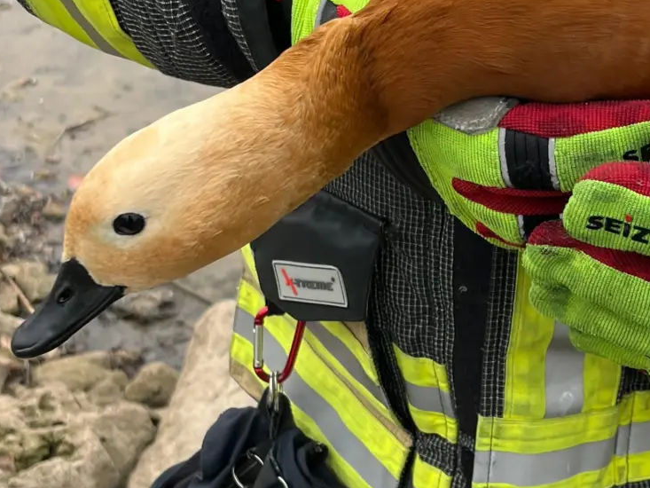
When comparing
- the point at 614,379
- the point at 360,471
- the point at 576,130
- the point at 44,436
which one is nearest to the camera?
the point at 576,130

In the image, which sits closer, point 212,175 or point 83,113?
point 212,175

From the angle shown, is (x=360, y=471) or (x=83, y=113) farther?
(x=83, y=113)

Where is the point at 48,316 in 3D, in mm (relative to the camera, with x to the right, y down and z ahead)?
(-258, 68, 1022)

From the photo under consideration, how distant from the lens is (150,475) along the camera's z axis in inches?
96.4

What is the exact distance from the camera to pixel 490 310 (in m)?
1.09

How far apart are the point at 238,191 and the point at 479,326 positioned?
311 mm

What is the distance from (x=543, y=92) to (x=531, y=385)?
36 centimetres

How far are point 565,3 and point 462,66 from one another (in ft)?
0.34

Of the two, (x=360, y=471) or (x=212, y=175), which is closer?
(x=212, y=175)

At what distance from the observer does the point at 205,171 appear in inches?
37.1

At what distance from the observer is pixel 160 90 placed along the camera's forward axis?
4.38m

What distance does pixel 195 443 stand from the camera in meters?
2.50

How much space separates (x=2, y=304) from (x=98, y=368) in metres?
0.47

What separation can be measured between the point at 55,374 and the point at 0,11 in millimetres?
2526

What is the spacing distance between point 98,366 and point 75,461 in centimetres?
78

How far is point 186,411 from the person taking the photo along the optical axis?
2.63 meters

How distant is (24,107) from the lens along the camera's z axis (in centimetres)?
438

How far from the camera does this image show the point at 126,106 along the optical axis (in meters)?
4.29

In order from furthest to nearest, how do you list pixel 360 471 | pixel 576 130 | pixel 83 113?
1. pixel 83 113
2. pixel 360 471
3. pixel 576 130

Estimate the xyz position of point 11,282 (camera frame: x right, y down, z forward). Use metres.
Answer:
(-0.98, 0.12, 3.42)

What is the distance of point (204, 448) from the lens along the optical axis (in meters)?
1.50

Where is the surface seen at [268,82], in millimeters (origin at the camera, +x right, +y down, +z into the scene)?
(-50, -147, 956)
